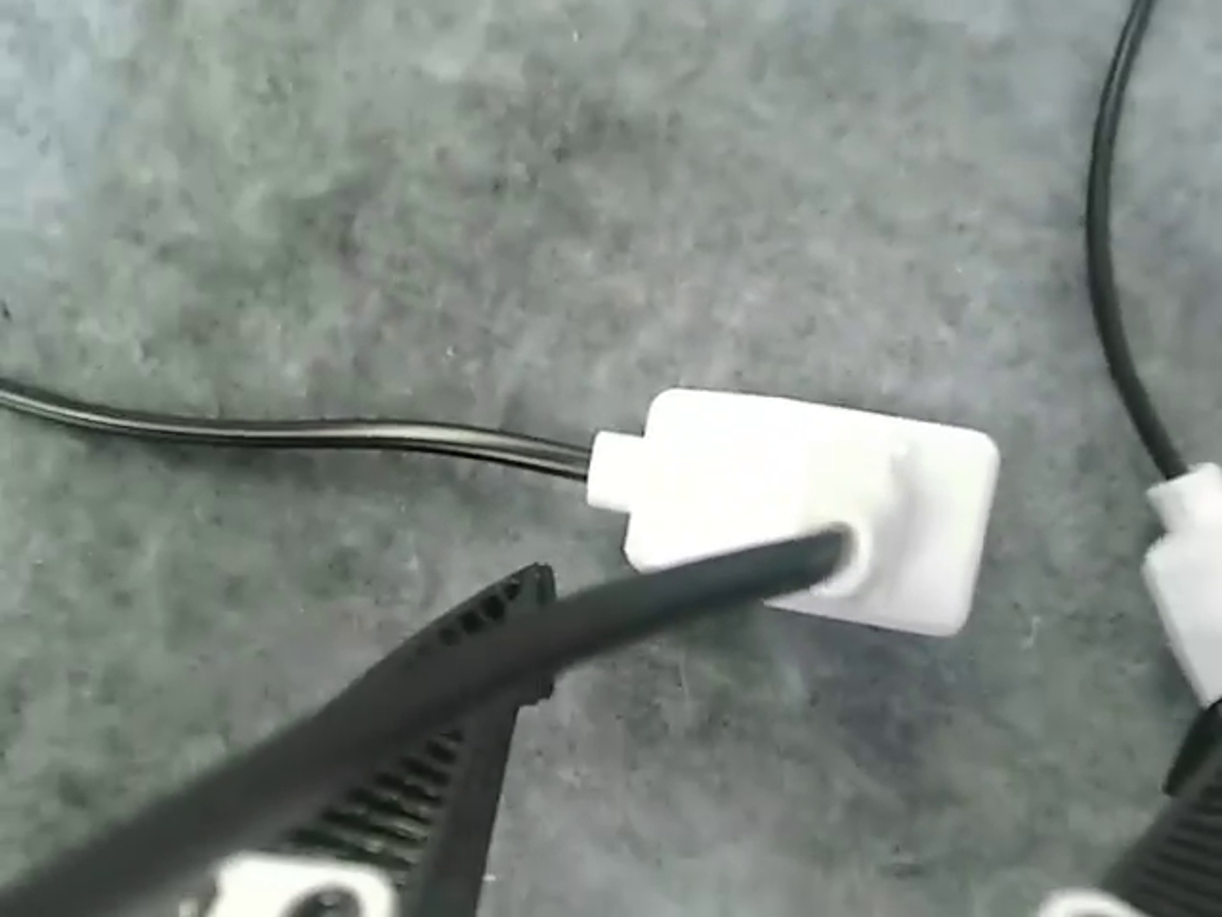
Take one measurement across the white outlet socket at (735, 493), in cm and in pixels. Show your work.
Actual size ~ 5.6 cm
Opposite edges: (591, 468), (982, 538)
Apparent size = sqrt((982 - 591)**2 + (538 - 468)**2) = 397 px
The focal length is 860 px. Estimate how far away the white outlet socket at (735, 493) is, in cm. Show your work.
Distance = focal length * actual size / apparent size = 860 * 5.6 / 397 = 12.1 cm
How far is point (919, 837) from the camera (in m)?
0.14
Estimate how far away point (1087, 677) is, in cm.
13.9
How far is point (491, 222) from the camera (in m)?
0.14
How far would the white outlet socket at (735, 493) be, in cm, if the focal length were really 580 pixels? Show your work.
Distance = focal length * actual size / apparent size = 580 * 5.6 / 397 = 8.2 cm
